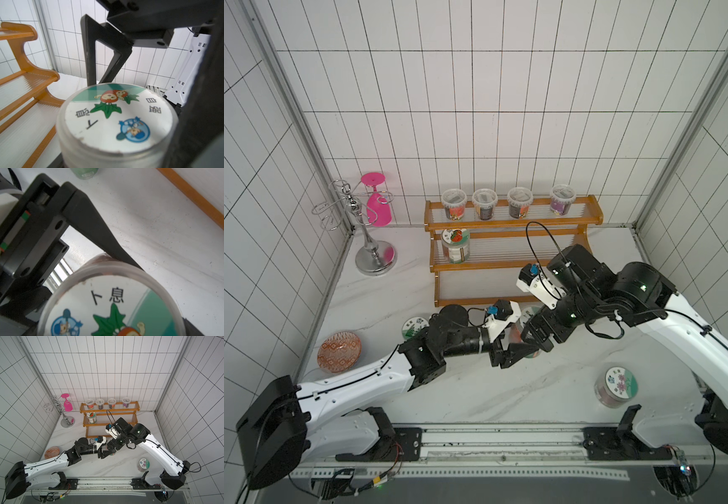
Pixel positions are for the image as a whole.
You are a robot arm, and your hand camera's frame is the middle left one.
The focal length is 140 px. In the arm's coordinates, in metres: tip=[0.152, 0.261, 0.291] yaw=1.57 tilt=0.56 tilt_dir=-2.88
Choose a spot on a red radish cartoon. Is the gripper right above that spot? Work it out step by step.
Red radish cartoon: pixel (114, 323)
Going straight down, the gripper lands at: (114, 327)
Offset right in the picture ≈ 0.004 m
Offset up in the picture ≈ 0.013 m
Picture right, in the arm's axes = (cos(yaw), sin(yaw)) = (cos(1.57), sin(1.57)) = (0.001, 1.000)
Picture up, in the arm's axes = (-sin(yaw), cos(yaw)) = (-1.000, 0.001)
Move = offset right × picture right + offset up × picture up = 0.004 × (0.001, 1.000) + 0.013 × (-1.000, 0.001) = (-0.013, 0.004) m
Goal = tip + move = (0.152, 0.261) + (-0.013, 0.004) = (0.139, 0.265) m
Length of the move = √((-0.013)² + 0.004²) = 0.014 m
Lined up (within 0.02 m)? 0.014 < 0.02, so yes
